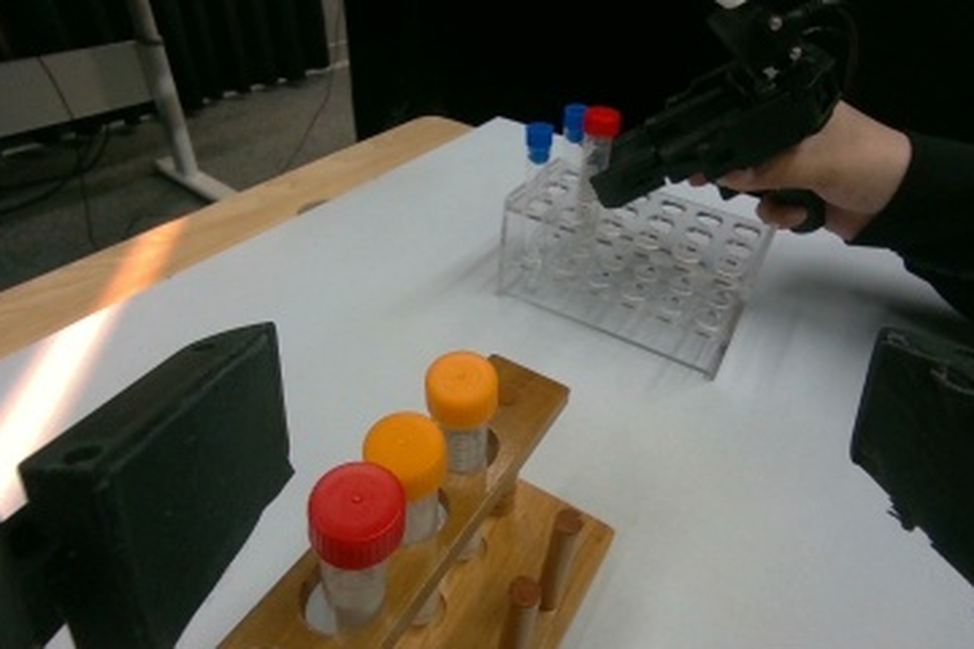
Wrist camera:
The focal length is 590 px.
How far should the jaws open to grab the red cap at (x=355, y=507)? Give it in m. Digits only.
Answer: 0.020
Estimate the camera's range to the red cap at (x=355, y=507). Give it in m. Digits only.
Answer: 0.125
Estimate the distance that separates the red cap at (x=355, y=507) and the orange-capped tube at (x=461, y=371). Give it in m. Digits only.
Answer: 0.054
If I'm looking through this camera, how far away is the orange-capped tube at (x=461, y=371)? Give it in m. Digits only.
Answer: 0.168
